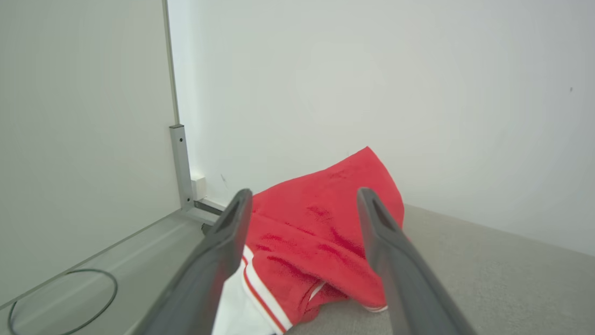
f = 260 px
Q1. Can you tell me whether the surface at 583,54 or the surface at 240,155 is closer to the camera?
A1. the surface at 583,54

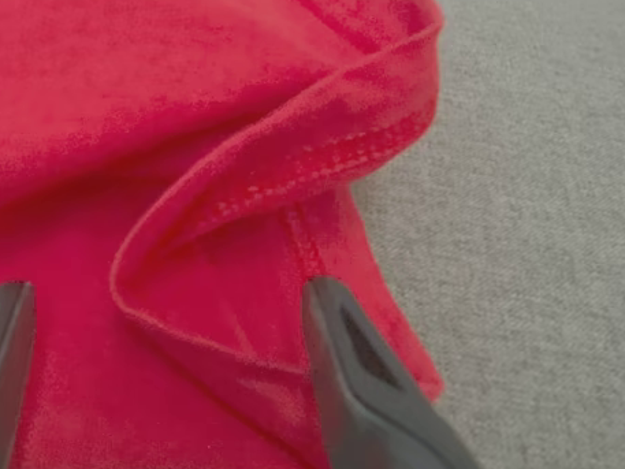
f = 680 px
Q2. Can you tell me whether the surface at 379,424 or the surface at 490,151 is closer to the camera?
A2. the surface at 379,424

